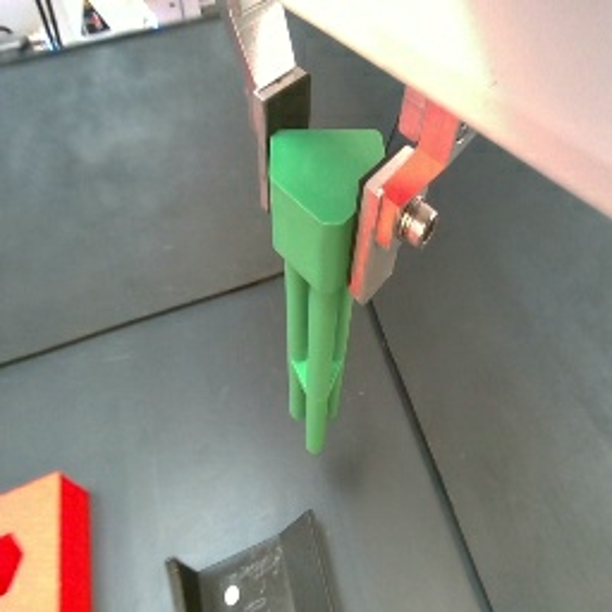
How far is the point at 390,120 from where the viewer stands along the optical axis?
431 mm

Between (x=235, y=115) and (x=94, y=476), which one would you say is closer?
(x=94, y=476)

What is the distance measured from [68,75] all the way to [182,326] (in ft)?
0.710

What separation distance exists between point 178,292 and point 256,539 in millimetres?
213

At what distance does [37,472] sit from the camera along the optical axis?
1.154 ft

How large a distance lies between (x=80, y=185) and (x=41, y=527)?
0.792 feet

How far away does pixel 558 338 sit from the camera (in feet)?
0.945

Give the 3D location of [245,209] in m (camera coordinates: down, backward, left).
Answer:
(-0.083, -0.416, 0.060)

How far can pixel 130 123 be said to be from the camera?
379mm

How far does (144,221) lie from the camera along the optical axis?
398 millimetres

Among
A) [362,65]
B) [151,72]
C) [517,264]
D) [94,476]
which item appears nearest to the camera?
[517,264]

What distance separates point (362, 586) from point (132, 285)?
31.8 centimetres

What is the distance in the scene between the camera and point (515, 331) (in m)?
0.309

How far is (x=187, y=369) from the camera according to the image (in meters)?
0.395

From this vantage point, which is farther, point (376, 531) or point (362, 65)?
point (362, 65)

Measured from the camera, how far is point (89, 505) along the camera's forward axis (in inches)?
13.32

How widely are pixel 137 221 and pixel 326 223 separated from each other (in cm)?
32.9

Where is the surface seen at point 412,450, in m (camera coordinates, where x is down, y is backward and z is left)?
(0.101, -0.355, -0.108)

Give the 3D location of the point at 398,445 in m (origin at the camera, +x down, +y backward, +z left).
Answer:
(0.098, -0.357, -0.095)

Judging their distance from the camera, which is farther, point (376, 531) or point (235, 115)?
point (235, 115)

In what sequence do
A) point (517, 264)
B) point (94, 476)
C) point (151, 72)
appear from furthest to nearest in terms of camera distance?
point (151, 72), point (94, 476), point (517, 264)

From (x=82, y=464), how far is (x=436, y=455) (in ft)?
1.088

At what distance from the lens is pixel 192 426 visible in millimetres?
369
